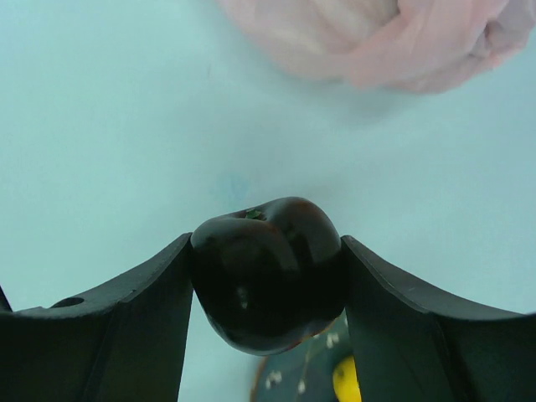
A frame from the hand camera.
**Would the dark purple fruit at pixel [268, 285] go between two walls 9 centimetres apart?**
Yes

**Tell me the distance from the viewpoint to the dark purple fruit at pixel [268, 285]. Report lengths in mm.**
110

